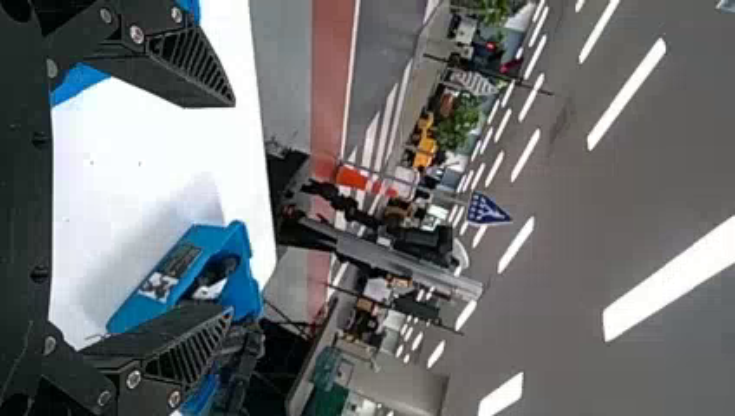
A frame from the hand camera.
What's the range from the camera to the spot at pixel [598, 71]?
Options: 801 cm | 496 cm
Answer: 496 cm
Say which is more distant from the camera: the spot at pixel [614, 241] or the spot at pixel [71, 104].
Options: the spot at pixel [614, 241] | the spot at pixel [71, 104]
Answer: the spot at pixel [614, 241]
Estimate, in the real 3D scene, the distance from the spot at pixel [305, 73] to the spot at pixel [614, 241].
Options: 1600 cm | 904 cm | 288 cm | 510 cm
Answer: 288 cm
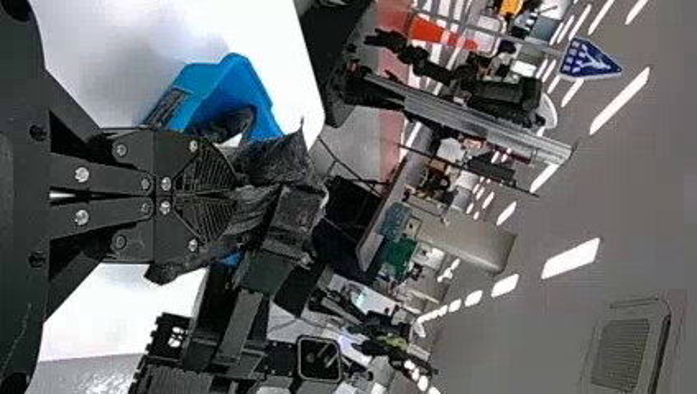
What's the range from the camera to the spot at pixel [574, 128]?
Options: 605 cm | 153 cm | 304 cm
Answer: 605 cm
Say which is more distant from the camera: the spot at pixel [581, 376] or the spot at pixel [525, 294].
Options: the spot at pixel [581, 376] | the spot at pixel [525, 294]
Answer: the spot at pixel [525, 294]
Estimate, in the real 3D scene, the distance from the spot at pixel [623, 104] to the spot at pixel [676, 71].
Options: 64 cm | 137 cm | 44 cm | 93 cm
Answer: 93 cm
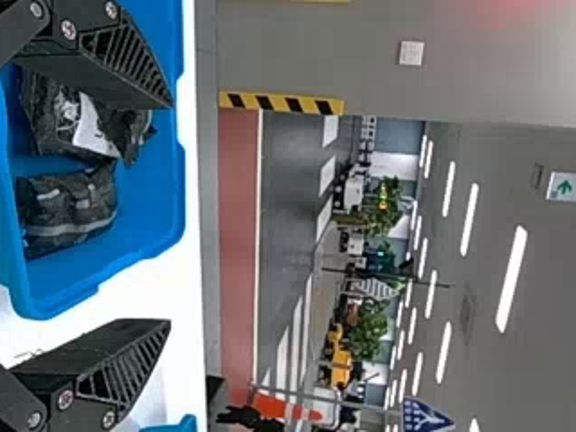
What's the range from the camera to the spot at pixel [544, 368]?
Options: 573 cm | 330 cm | 190 cm | 993 cm
Answer: 330 cm
Say which is more distant from the camera: the spot at pixel [510, 405] or the spot at pixel [371, 139].
Options: the spot at pixel [371, 139] | the spot at pixel [510, 405]
Answer: the spot at pixel [371, 139]
Estimate, in the real 3D scene, the distance from the spot at pixel [359, 296] to the spot at pixel [404, 72].
Options: 1758 cm | 589 cm | 1017 cm
Answer: 1017 cm
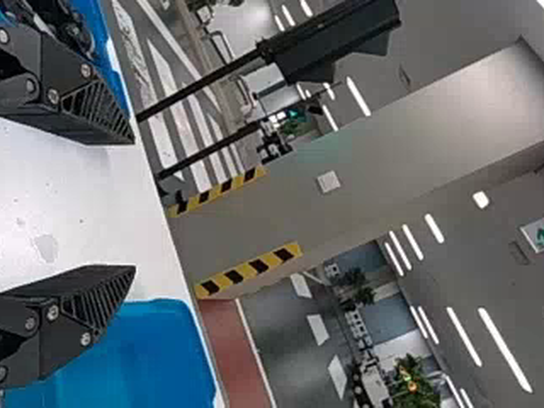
What's the range from the camera to the spot at pixel [383, 204]?
Options: 506 cm | 1072 cm | 239 cm
Answer: 239 cm
Say which is more distant from the camera: the spot at pixel [131, 160] or the spot at pixel [303, 46].
Options: the spot at pixel [131, 160] | the spot at pixel [303, 46]
Answer: the spot at pixel [303, 46]
Estimate, in the real 3D scene, the distance from the spot at pixel [342, 94] to the spot at pixel [303, 46].
Options: 265 cm | 847 cm | 390 cm | 575 cm
Answer: 575 cm
